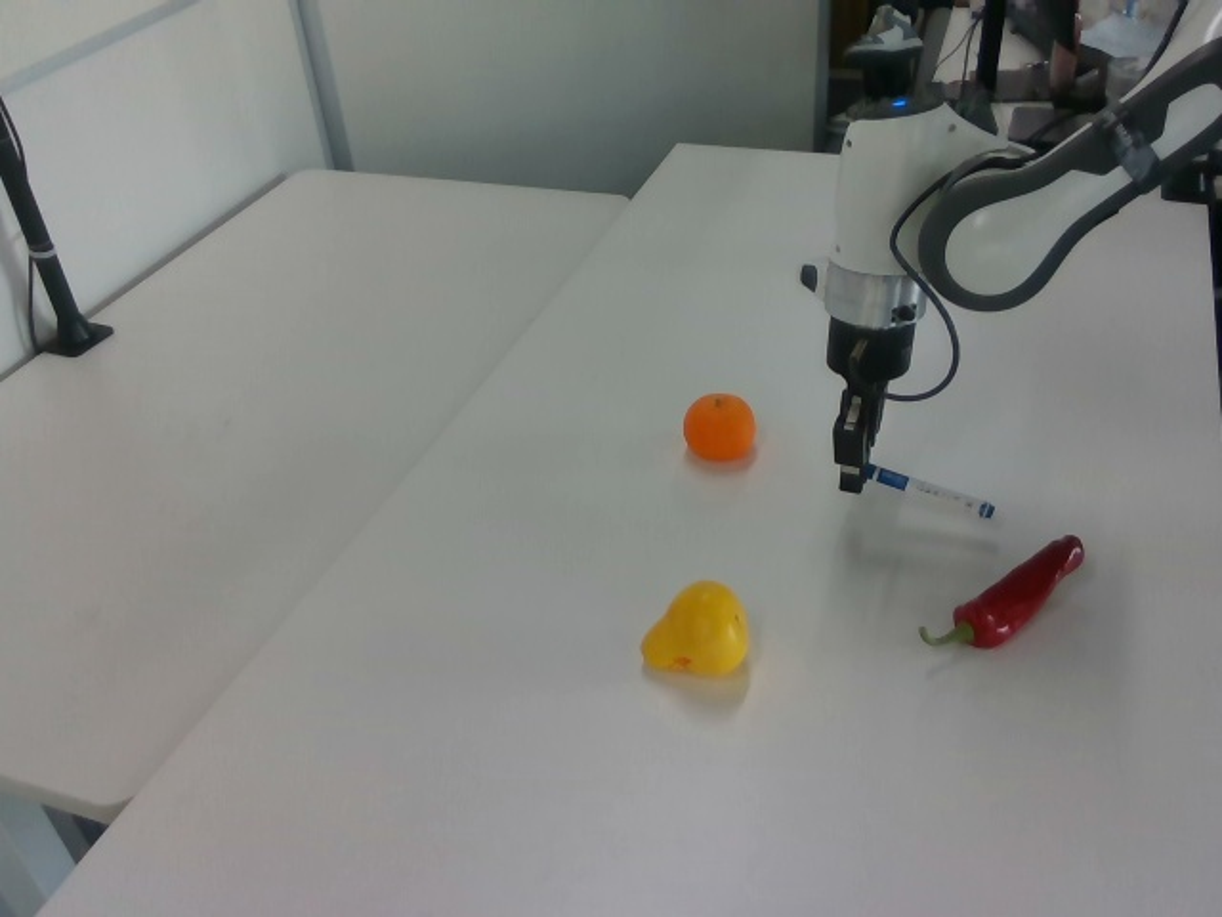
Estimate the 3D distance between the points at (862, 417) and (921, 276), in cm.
13.7
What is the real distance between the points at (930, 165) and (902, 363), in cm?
17.6
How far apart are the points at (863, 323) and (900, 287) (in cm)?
4.8
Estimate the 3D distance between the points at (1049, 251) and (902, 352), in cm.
19.2
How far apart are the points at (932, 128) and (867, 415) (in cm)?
25.4
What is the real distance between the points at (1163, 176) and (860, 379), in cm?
29.6
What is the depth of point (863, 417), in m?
1.035
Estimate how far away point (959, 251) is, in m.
0.845
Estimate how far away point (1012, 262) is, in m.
0.837
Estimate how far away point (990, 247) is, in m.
0.835
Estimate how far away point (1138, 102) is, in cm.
78.9
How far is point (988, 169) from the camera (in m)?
0.875
